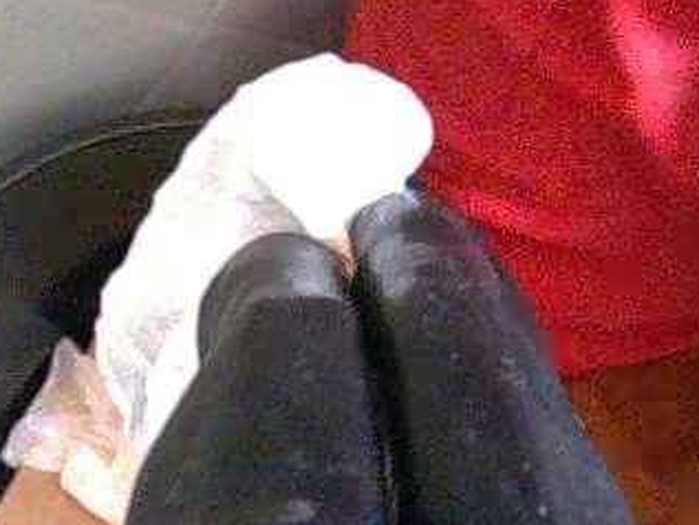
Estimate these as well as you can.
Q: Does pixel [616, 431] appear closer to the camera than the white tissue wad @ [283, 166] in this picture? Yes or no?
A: no
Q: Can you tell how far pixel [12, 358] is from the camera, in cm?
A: 46.5 cm
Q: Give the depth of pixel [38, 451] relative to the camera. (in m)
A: 0.465 m
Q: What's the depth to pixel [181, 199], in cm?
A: 11.7 cm
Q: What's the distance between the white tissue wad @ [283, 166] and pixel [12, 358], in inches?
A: 16.1 in
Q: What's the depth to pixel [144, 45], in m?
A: 0.402 m
